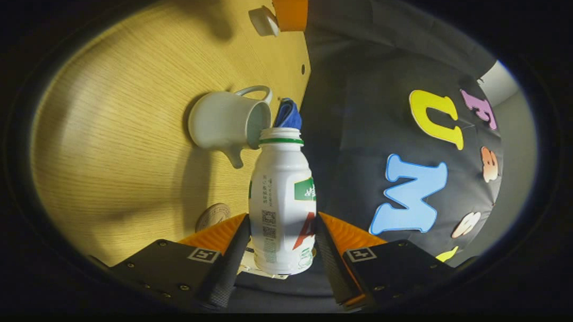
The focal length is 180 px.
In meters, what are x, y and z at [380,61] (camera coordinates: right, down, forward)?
(0.460, -0.534, 0.612)

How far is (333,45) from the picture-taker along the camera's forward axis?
0.673m

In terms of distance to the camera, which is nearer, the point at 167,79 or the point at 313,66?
the point at 167,79

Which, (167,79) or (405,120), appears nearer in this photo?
(167,79)

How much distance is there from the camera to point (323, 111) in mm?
725

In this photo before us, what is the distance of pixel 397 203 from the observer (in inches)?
19.52

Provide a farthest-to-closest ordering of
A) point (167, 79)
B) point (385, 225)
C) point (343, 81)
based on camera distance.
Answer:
point (343, 81)
point (385, 225)
point (167, 79)

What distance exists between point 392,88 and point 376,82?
8.2 cm

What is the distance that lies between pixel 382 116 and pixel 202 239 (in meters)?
0.824

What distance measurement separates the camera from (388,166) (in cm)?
55.0

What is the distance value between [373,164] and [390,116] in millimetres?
312

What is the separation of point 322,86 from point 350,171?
1.550 ft

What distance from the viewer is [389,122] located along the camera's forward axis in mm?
681

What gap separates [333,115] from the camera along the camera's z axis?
70.1 cm

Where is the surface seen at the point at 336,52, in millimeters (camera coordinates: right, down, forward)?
(263, -603, 679)

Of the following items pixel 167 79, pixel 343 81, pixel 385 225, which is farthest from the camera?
pixel 343 81

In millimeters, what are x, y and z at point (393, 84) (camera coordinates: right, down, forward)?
(504, -399, 624)

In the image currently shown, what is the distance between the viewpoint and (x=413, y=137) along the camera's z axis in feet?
1.848

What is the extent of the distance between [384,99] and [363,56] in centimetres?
25.8

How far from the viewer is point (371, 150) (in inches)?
23.49

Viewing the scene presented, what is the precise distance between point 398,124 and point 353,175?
0.380m

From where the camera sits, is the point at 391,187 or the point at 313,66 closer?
the point at 391,187

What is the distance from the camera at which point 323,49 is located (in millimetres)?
696
